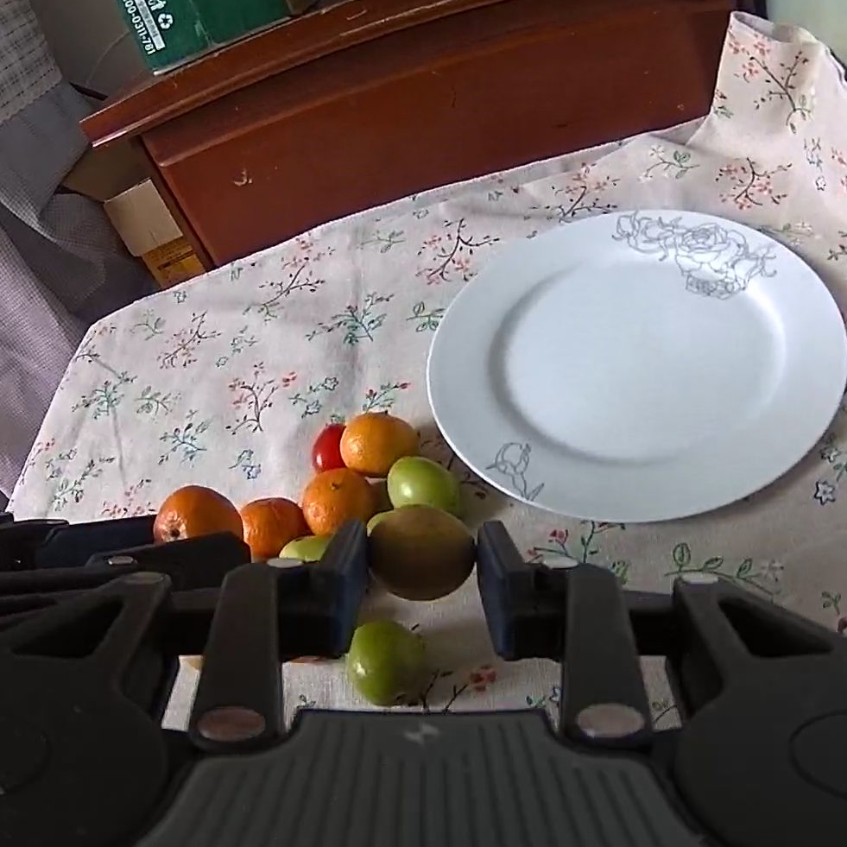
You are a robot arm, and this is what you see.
**Question:** To drag the plate @ [627, 366] away from the centre of the photo, which way should it be pulled, right or left?
**Answer:** right

**Question:** With a single light equally far from each, which of the plate @ [627, 366] or the orange @ [377, 440] would shade a tinier patch of the surface behind it?
**Answer:** the orange

**Question:** In a camera frame with z pointing forward, is the z-offset from the orange @ [377, 440] to the brownish-green round fruit @ [420, 545] negative or positive?
**Answer:** negative

